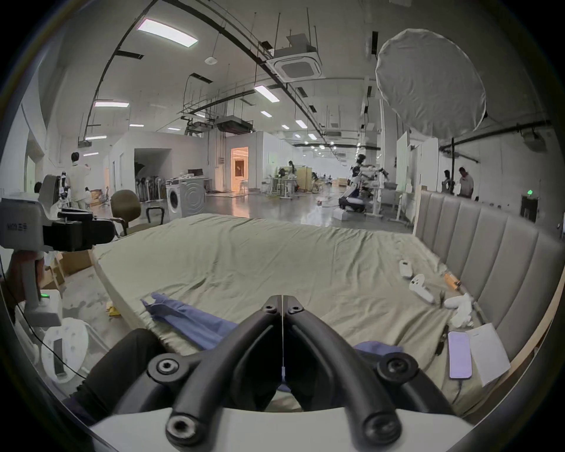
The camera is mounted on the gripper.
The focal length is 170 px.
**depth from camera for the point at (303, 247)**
Maybe 0.84 m.

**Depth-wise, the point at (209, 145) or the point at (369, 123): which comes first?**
The point at (369, 123), I think.

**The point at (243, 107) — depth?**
Approximately 6.42 m.

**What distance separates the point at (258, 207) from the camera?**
Somewhere near 4.65 m.

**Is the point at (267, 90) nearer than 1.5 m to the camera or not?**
No

